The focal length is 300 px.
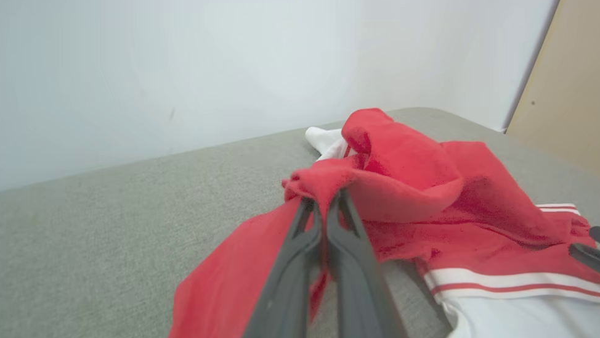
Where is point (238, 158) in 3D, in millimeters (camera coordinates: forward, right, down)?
(335, -67, -11)

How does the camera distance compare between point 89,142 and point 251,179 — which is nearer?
point 251,179

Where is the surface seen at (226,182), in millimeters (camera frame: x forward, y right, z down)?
(290, -70, 13)

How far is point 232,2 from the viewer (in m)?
0.47

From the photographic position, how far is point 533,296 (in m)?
0.19

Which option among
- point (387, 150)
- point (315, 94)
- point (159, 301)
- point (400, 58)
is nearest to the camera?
point (159, 301)

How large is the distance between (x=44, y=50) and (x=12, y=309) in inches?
13.49

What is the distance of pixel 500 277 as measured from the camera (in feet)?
0.65

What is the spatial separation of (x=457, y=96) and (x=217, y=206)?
0.90 m

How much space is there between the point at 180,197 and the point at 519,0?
1.11m

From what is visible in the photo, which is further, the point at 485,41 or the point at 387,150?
the point at 485,41

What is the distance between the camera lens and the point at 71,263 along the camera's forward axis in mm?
194

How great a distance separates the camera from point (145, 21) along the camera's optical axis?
421 millimetres

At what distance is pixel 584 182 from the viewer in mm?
371

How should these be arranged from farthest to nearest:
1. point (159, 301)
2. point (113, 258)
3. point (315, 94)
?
point (315, 94), point (113, 258), point (159, 301)

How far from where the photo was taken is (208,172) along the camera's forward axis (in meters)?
0.31

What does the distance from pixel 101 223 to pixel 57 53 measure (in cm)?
28.5

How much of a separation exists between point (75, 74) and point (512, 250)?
1.753 ft

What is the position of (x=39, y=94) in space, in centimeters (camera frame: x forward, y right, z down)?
(39.1, -33.0, -9.5)

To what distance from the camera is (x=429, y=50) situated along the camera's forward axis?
744 millimetres

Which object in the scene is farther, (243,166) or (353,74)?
(353,74)

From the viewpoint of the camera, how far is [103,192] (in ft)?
0.88

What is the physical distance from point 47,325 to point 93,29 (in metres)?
0.38
